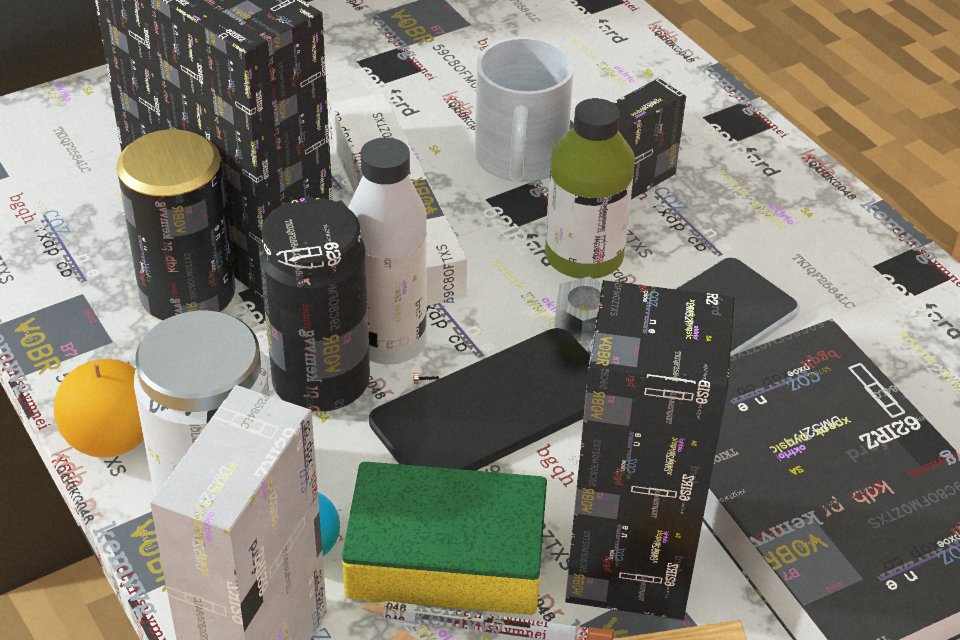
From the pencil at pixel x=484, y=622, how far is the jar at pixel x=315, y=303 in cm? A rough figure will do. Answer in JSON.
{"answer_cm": 21}
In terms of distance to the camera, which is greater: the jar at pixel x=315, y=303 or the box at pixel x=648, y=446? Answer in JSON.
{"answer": "jar"}
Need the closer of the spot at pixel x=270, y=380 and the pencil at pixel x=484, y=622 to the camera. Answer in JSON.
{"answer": "pencil at pixel x=484, y=622"}
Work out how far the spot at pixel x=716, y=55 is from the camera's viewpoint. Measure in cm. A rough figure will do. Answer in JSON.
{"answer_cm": 244}
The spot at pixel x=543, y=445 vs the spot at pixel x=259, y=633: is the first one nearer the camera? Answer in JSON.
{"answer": false}
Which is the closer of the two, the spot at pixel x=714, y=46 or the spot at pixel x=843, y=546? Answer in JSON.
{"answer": "spot at pixel x=843, y=546"}
